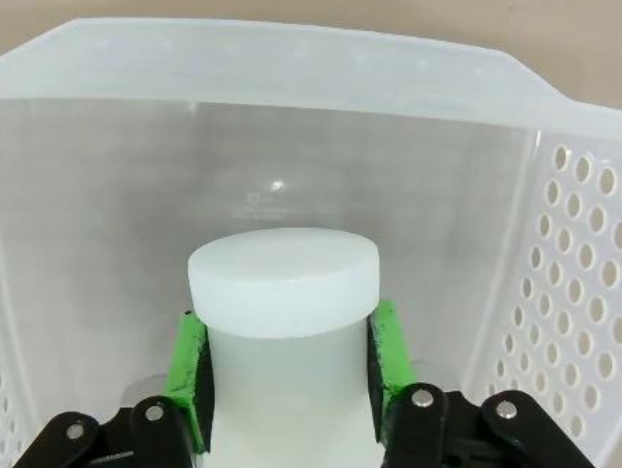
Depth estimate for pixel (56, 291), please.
About 161 mm
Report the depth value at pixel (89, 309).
About 165 mm
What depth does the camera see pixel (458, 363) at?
About 199 mm
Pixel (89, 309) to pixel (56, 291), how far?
About 13 mm
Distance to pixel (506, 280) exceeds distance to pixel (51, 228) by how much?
About 32 mm
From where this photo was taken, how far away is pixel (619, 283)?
About 129 mm
